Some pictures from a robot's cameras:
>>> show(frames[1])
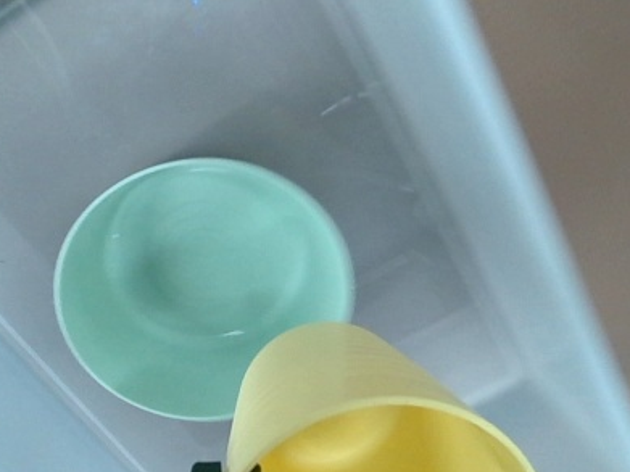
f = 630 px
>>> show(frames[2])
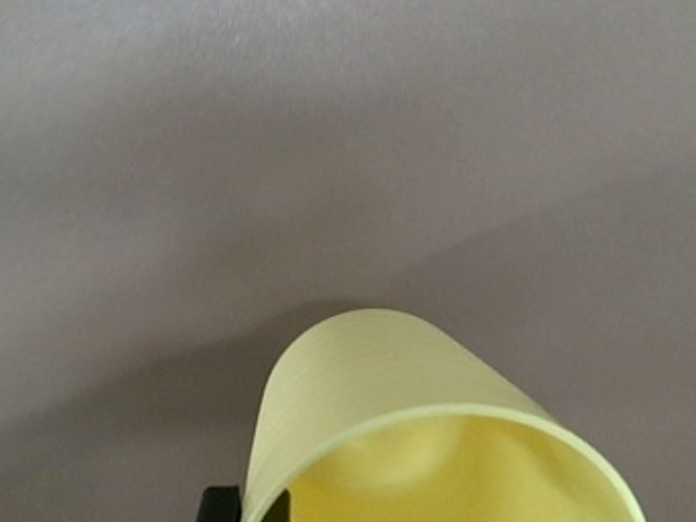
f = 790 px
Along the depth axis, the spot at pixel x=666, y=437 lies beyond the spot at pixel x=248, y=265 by 3.6 centimetres.
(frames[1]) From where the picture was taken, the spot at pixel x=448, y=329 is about 33.4 centimetres away.
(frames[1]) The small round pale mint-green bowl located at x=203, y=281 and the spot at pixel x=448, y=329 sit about 13.2 centimetres from each other.
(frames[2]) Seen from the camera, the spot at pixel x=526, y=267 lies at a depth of 24.9 centimetres.
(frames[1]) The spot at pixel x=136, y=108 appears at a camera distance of 26.5 centimetres.
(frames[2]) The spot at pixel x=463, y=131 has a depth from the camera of 23.5 centimetres.
